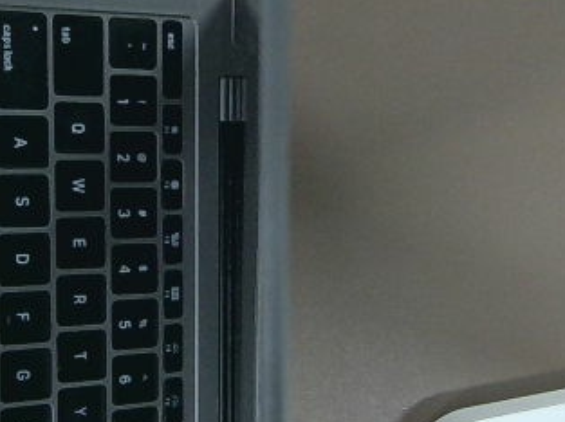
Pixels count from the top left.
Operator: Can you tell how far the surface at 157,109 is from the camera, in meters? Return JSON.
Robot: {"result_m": 0.282}
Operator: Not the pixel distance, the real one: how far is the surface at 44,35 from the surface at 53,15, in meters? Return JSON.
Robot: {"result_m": 0.007}
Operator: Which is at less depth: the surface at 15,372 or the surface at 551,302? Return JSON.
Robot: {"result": "surface at 15,372"}
